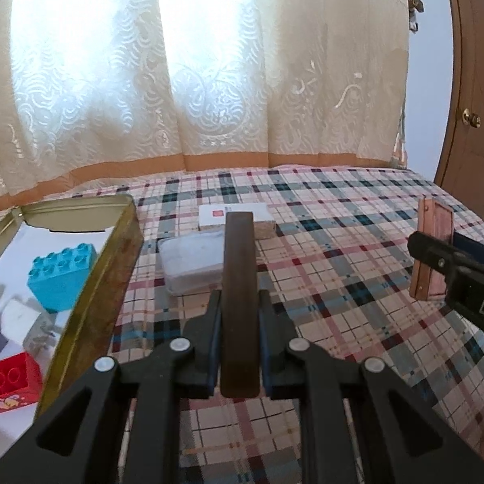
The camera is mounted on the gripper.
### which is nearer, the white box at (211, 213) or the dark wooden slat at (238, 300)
dark wooden slat

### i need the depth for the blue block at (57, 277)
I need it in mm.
149

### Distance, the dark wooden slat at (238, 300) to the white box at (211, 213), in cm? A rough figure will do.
16

